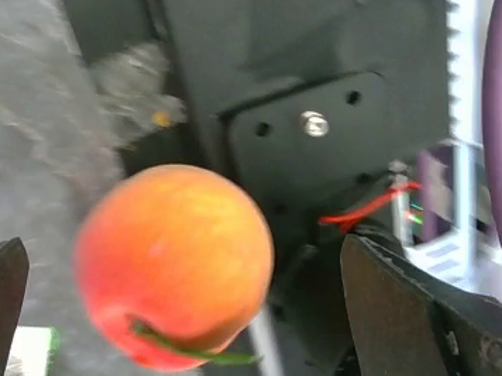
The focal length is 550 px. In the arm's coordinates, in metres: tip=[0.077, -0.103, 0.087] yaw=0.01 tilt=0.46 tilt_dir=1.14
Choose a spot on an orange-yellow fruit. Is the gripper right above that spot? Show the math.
Orange-yellow fruit: pixel (172, 252)
Where the gripper would land: (157, 180)
Offset right in the image ≈ 0.001 m
Offset up in the image ≈ -0.014 m
Image right, in the arm's axes = (cos(yaw), sin(yaw)) = (cos(0.01), sin(0.01)) = (1.000, 0.010)
Image up, in the arm's axes = (-sin(yaw), cos(yaw)) = (-0.010, 1.000)
Move = offset right * image right + offset up * image up = 0.001 * (1.000, 0.010) + (-0.014) * (-0.010, 1.000) = (0.001, -0.014) m
Goal = tip + move = (0.077, -0.103) + (0.001, -0.014) = (0.078, -0.117) m
Distance to move = sqrt(0.001^2 + (-0.014)^2) = 0.014 m
Lined up (within 0.02 m)? 0.014 < 0.02, so yes
